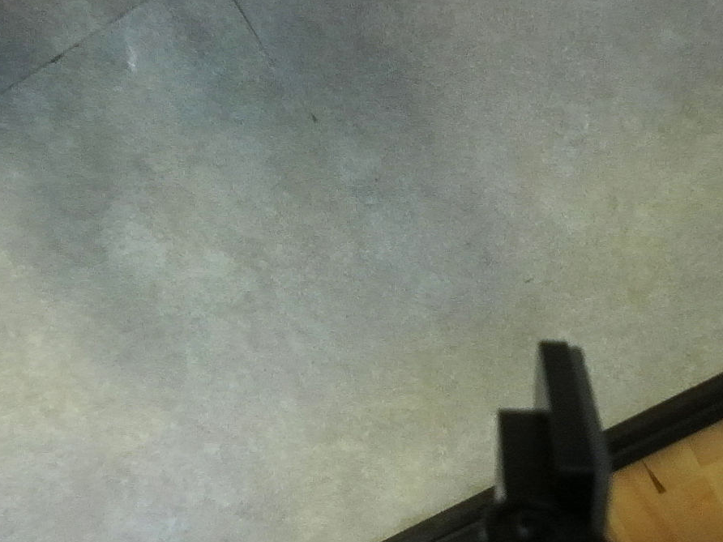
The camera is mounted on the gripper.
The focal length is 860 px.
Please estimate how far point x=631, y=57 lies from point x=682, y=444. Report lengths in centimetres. 22 centimetres.
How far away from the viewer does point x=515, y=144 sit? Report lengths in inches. 16 inches.
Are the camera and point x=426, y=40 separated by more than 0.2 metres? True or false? True.
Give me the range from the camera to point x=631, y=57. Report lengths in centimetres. 39 centimetres.
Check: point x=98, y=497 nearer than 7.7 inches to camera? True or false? False.
